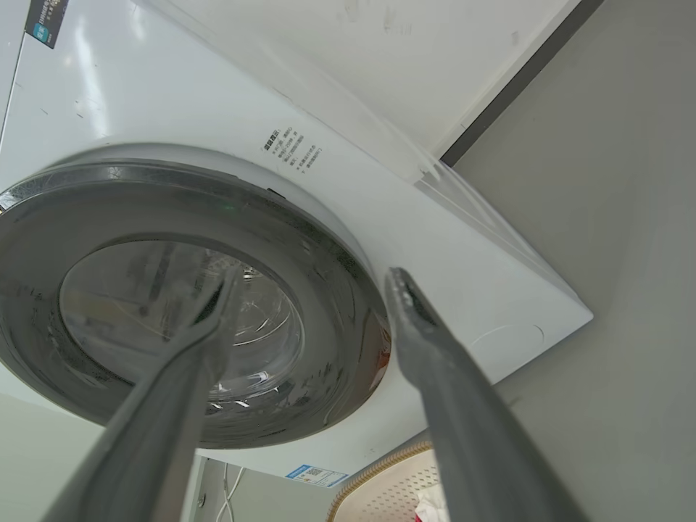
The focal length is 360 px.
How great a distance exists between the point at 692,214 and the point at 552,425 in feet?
1.128

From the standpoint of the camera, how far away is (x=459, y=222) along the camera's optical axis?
39.2 centimetres

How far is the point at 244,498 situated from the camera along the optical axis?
1.096m

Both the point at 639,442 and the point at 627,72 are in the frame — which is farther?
the point at 627,72

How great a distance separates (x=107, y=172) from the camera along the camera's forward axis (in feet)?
0.844

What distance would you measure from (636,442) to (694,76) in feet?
1.831

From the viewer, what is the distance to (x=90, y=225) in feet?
0.960

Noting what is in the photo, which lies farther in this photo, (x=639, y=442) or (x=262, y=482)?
(x=262, y=482)

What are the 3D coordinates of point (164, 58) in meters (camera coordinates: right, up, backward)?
(-0.144, 0.160, -0.260)

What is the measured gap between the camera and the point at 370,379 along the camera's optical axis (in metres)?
0.467

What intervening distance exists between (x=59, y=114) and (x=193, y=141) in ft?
0.377

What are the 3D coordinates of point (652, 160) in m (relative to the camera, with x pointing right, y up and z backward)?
(0.469, 0.155, -0.583)

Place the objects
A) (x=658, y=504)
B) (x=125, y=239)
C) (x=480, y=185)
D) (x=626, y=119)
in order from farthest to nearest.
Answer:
(x=480, y=185) → (x=626, y=119) → (x=658, y=504) → (x=125, y=239)

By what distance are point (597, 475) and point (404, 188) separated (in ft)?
1.432

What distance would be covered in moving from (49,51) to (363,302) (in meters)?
0.348

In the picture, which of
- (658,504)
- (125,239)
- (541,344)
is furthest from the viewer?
(541,344)

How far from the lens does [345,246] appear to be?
323 mm

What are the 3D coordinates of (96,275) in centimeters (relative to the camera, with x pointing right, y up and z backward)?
(-28.5, -1.6, -37.0)

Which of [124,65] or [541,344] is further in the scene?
[541,344]

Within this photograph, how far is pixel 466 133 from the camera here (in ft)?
3.286

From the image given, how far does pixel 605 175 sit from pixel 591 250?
14.2 centimetres

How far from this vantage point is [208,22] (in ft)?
1.001

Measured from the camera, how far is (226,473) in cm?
118.1
